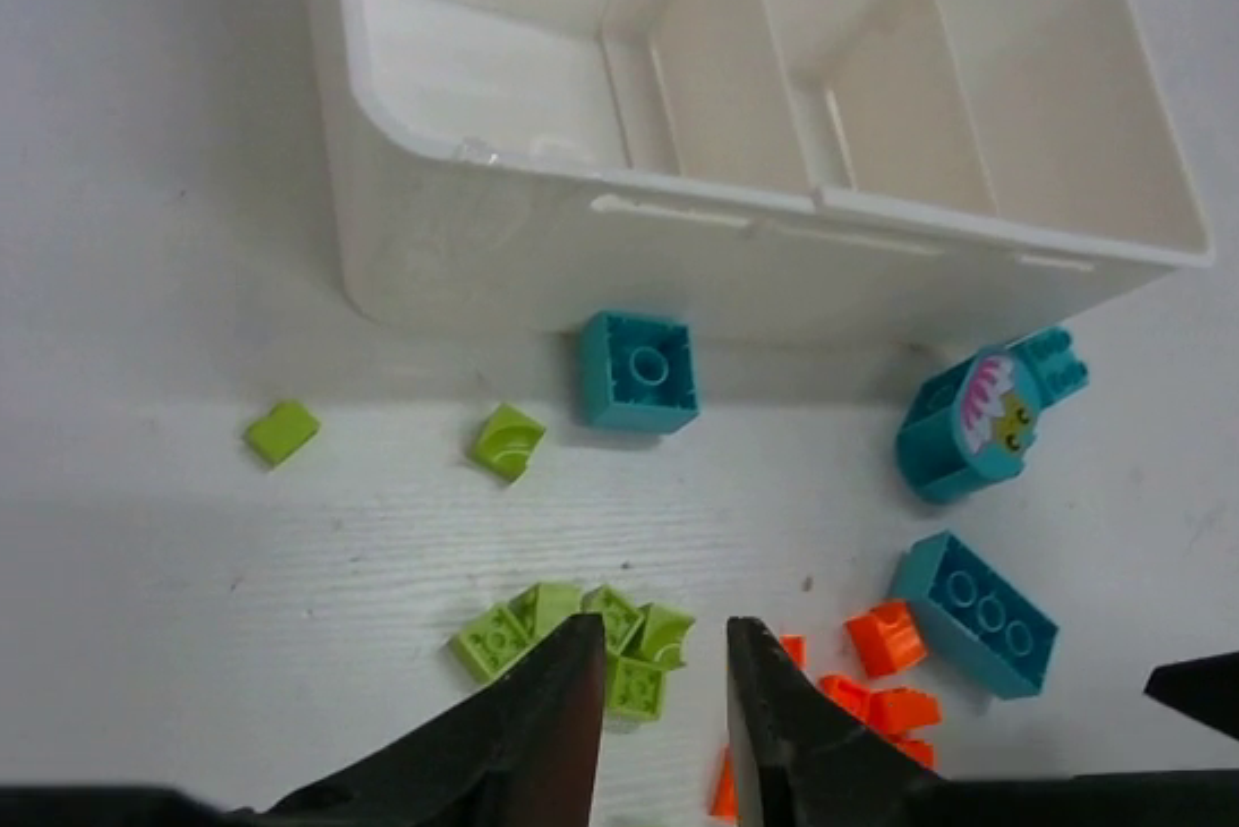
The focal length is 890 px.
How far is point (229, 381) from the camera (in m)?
0.234
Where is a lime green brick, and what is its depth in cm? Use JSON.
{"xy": [658, 644], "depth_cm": 26.6}
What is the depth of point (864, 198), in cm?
23.8
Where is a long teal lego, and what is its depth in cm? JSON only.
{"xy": [975, 621], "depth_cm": 32.3}
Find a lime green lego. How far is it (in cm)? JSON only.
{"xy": [277, 436], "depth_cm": 23.1}
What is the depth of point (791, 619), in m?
0.307
